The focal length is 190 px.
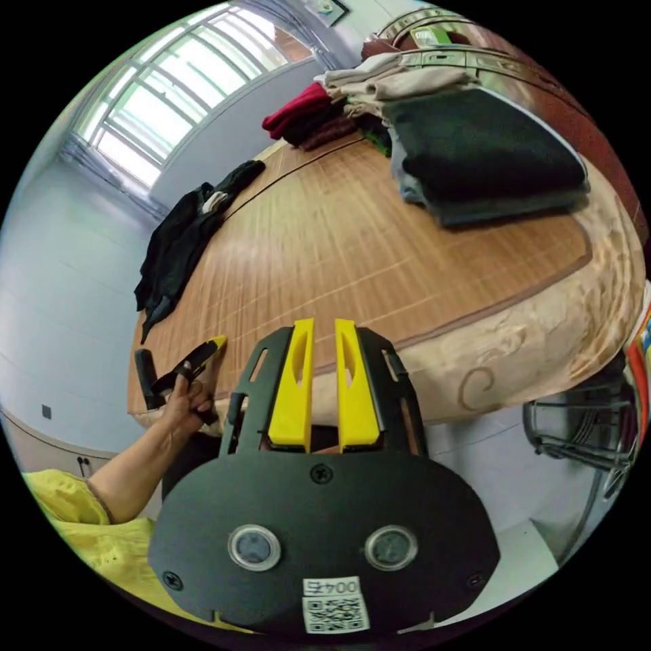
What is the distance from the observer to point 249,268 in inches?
15.90

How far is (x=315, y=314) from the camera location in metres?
0.27

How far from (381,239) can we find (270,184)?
22.23 inches

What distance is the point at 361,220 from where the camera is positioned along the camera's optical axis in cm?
29.3

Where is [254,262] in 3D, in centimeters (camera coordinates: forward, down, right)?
(40.2, -15.8, -16.8)

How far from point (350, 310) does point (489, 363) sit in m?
0.18

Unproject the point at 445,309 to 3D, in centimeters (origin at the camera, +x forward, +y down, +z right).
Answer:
(18.8, -2.5, 13.4)

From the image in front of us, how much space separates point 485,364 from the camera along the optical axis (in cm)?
15.7

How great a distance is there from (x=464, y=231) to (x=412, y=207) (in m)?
0.10

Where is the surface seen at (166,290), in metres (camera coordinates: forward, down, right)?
(0.630, -0.175, -0.693)

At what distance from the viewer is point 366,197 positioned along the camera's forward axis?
309 millimetres

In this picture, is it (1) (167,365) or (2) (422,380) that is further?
(1) (167,365)

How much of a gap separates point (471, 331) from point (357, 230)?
231 millimetres

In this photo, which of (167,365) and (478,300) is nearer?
(478,300)

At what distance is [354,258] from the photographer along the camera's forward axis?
0.888ft

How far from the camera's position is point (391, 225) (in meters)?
0.26

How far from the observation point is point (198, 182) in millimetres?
1382

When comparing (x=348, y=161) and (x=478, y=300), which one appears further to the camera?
(x=348, y=161)

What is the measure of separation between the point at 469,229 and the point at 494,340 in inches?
6.35

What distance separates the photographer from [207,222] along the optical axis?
1.959ft

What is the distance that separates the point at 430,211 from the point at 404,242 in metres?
0.06

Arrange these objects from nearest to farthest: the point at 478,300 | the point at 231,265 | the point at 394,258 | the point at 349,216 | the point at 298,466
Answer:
the point at 298,466 < the point at 478,300 < the point at 394,258 < the point at 349,216 < the point at 231,265

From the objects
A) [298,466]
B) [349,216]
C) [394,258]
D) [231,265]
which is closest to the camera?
[298,466]
